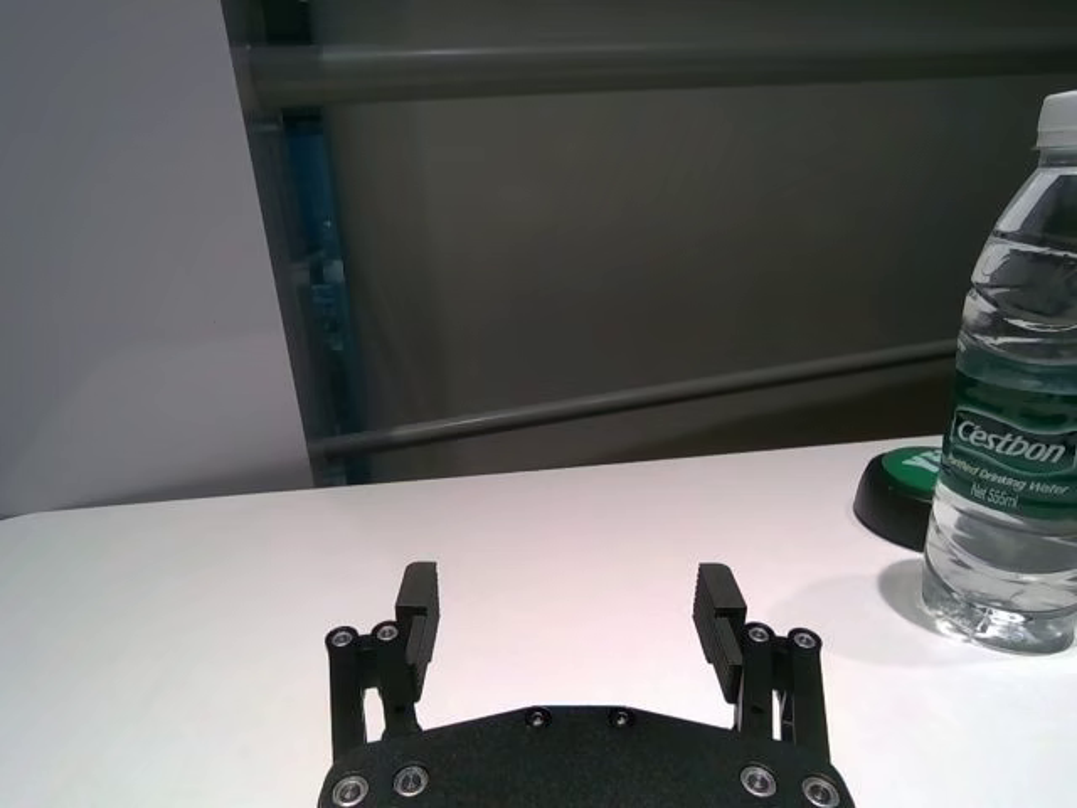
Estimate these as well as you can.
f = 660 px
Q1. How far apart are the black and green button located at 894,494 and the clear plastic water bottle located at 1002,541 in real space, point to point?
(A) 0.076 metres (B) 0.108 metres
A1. (B) 0.108 metres

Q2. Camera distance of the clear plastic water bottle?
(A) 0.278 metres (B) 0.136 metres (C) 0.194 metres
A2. (A) 0.278 metres

